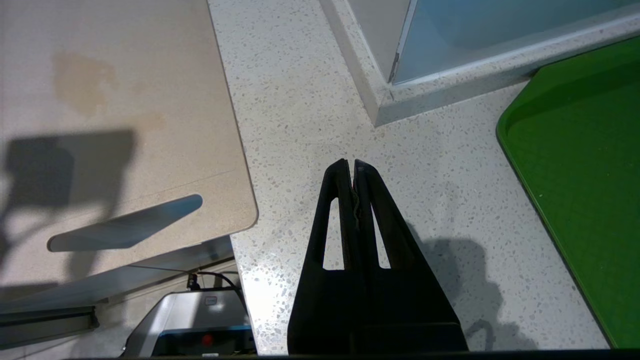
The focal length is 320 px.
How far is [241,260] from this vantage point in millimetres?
305

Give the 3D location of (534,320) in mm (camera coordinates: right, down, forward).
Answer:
(189, 123, 279)

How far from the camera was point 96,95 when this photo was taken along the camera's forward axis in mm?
375

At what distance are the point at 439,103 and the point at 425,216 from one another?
126 millimetres

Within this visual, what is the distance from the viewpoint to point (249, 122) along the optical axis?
35.5 cm

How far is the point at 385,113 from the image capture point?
1.087 ft

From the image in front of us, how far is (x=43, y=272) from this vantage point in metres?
0.295

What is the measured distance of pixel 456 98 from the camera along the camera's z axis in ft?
1.142

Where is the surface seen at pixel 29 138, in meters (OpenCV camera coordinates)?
(-0.316, -0.046, 0.349)

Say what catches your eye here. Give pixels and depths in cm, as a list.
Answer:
- green tray (584, 165): 32.2 cm
- speckled pale desk (310, 124): 35.2 cm

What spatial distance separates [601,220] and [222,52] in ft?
1.457

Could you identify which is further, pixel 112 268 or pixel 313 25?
pixel 313 25

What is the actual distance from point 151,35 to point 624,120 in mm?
556

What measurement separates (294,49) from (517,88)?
0.264 m

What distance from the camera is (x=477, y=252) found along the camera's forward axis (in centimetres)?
30.0

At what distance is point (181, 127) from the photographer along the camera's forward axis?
35.3 centimetres

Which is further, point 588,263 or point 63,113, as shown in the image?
point 63,113
